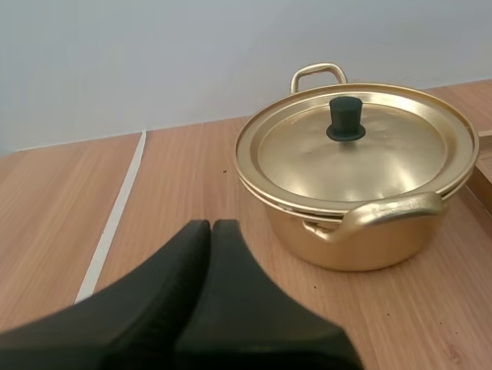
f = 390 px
Side to side, the width of the pot is about 7 inches.
The distance between the lens and the pot is 10 inches.
